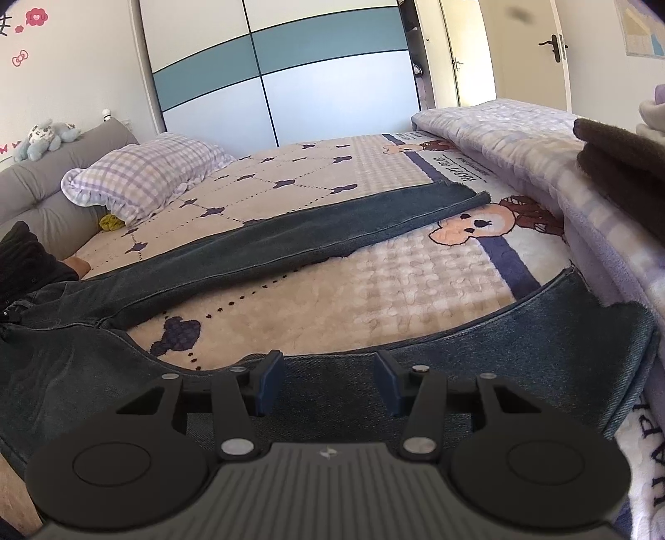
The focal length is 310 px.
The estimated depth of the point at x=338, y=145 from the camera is 1.139 m.
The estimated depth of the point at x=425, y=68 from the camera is 1.433 m.
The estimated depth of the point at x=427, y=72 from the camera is 1.449 m.
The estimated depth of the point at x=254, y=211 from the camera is 0.619 m.
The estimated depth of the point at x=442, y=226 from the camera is 0.378 m.
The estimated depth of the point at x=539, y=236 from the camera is 0.306 m.
